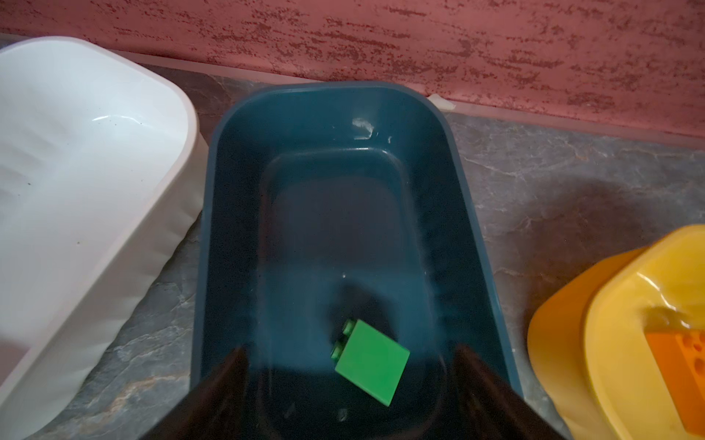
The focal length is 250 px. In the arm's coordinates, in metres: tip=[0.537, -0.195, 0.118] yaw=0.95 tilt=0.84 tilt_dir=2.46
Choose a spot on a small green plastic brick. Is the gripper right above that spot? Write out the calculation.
Small green plastic brick: at (373, 359)
Going straight down, the gripper lands at: (340, 345)
Error right in the picture ≈ 0.020 m
Error up in the picture ≈ -0.008 m
Picture right, in the arm's axes = (cos(yaw), sin(yaw)) = (cos(0.95), sin(0.95)) = (0.582, 0.813)
Picture up, in the arm's axes = (-sin(yaw), cos(yaw)) = (-0.813, 0.582)
Move = error right * picture right + error up * picture up = 0.020 * (0.582, 0.813) + (-0.008) * (-0.813, 0.582) = (0.018, 0.012) m
Goal = tip + move = (0.537, -0.195) + (0.018, 0.012) = (0.555, -0.183) m
Distance to move = sqrt(0.018^2 + 0.012^2) = 0.022 m
Lined up (within 0.02 m)? 0.022 >= 0.02, so no
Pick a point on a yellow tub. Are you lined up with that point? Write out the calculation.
Yellow tub: at (640, 292)
Going straight down, the gripper lands at: (340, 345)
Error right in the picture ≈ 0.254 m
Error up in the picture ≈ 0.033 m
Picture right, in the arm's axes = (cos(yaw), sin(yaw)) = (cos(0.95), sin(0.95)) = (0.582, 0.813)
Picture up, in the arm's axes = (-sin(yaw), cos(yaw)) = (-0.813, 0.582)
Move = error right * picture right + error up * picture up = 0.254 * (0.582, 0.813) + 0.033 * (-0.813, 0.582) = (0.121, 0.226) m
Goal = tip + move = (0.537, -0.195) + (0.121, 0.226) = (0.658, 0.031) m
Distance to move = sqrt(0.121^2 + 0.226^2) = 0.256 m
Lined up (within 0.02 m)? 0.256 >= 0.02, so no
